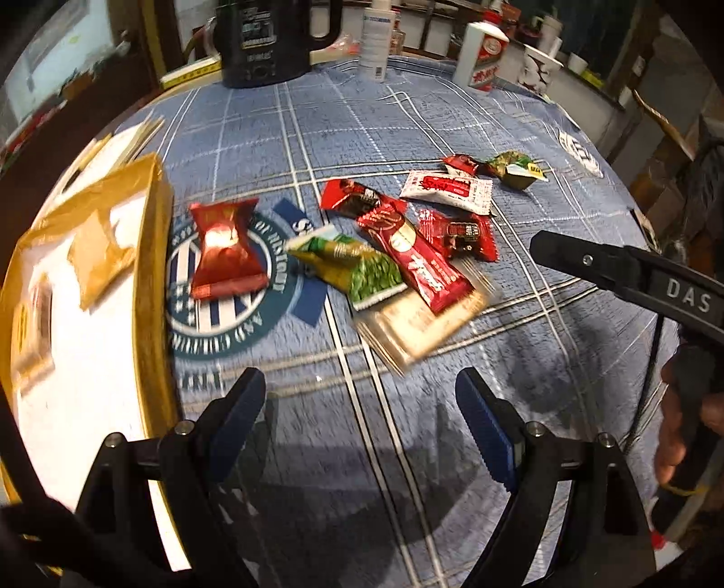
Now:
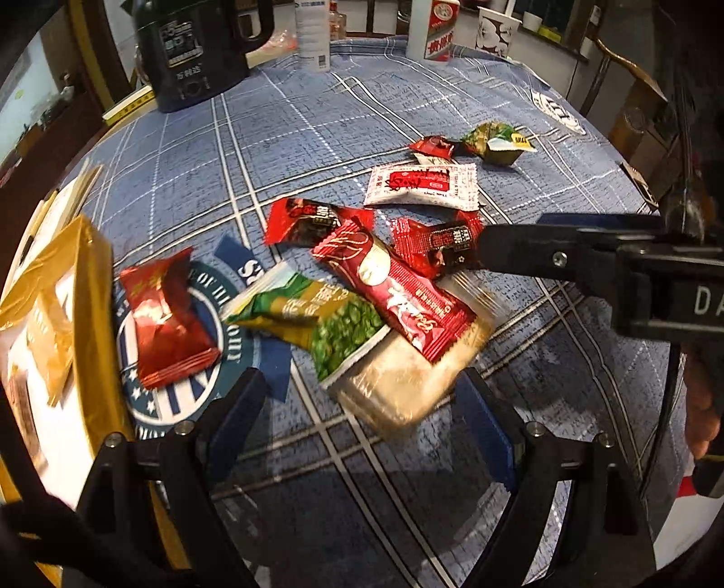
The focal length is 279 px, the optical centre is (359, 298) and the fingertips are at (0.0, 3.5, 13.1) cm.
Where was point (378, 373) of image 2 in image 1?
[394, 314]
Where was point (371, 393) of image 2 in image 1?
[387, 328]
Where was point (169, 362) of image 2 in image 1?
[224, 278]
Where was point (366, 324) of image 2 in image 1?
[391, 277]
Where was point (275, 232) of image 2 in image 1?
[328, 201]
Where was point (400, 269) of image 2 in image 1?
[422, 244]
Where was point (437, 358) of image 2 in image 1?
[440, 312]
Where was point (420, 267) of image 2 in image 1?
[437, 247]
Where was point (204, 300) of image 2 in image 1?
[260, 242]
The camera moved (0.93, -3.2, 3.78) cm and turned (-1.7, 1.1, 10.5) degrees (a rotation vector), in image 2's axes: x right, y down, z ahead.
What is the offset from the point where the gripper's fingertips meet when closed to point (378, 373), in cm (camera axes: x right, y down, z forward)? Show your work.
Match in image 1: (394, 314)
Lens distortion: small
Without the rotation = (394, 314) rotated by (1.7, -1.1, -10.5) degrees = (390, 300)
Parallax in y = 300 - 373 = -73 px
Pixels from centre = 300 - 298 = 2 px
Depth = (focal length * move down - pixels from centre * move ahead) / parallax = (279 * (-3.2) - 2 * 3.78) / (-73) = (-892.8 - 7.56) / (-73) = -900.36 / (-73) = 12.3 cm
Right of the camera = (x - centre x) * depth / focal length = (378 - 359) * 12.3 / 279 = 0.8 cm
Down from the camera = (y - centre y) * depth / focal length = (373 - 298) * 12.3 / 279 = 3.3 cm
From the fingertips = (right, down, depth) - fingertips = (0.8, 3.3, 12.3) - (0.0, 3.5, 13.1) = (0.8, -0.2, -0.8) cm
Between the fingers? yes
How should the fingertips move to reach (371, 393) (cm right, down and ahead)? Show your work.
Match in image 1: (387, 328)
Lens distortion: small
Without the rotation = (387, 328) rotated by (1.7, -1.1, -10.5) degrees = (386, 315)
Parallax in y = 315 - 393 = -78 px
Pixels from centre = 315 - 298 = 17 px
Depth = (focal length * move down - pixels from centre * move ahead) / parallax = (279 * (-3.2) - 17 * 3.78) / (-78) = (-892.8 - 64.26) / (-78) = -957.06 / (-78) = 12.3 cm
Right of the camera: about 0.6 cm
Down from the camera: about 4.4 cm
From the fingertips = (right, down, depth) - fingertips = (0.6, 4.4, 12.3) - (0.0, 3.5, 13.1) = (0.6, 0.9, -0.8) cm
Between the fingers? yes
